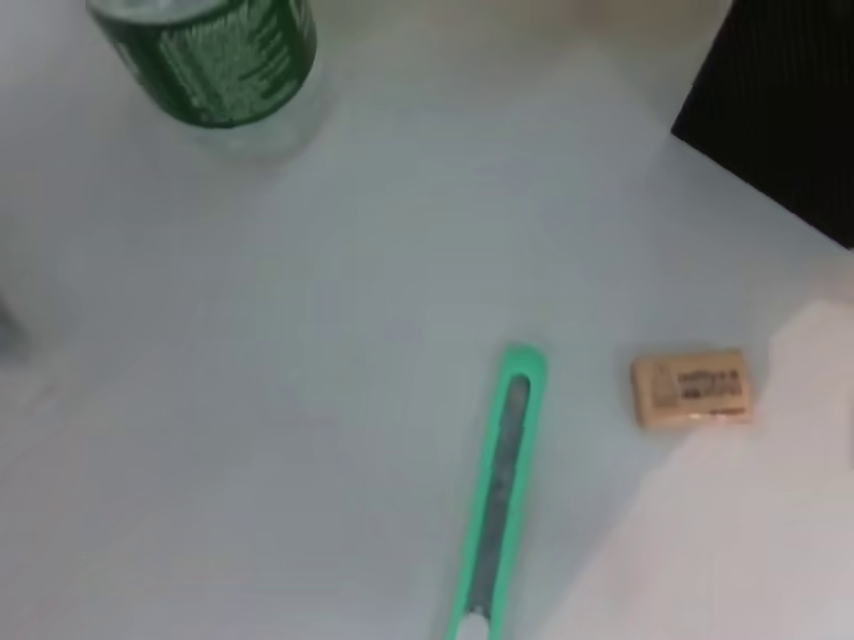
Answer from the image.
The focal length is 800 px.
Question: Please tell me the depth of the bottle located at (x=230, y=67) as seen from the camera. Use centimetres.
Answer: 22.6 centimetres

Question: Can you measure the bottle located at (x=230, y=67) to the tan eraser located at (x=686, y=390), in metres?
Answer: 0.162 metres

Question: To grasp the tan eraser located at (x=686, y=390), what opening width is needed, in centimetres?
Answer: 2.1 centimetres

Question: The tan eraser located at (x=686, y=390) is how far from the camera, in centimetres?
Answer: 24.4 centimetres

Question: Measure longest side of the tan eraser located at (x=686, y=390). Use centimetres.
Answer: 3.4 centimetres

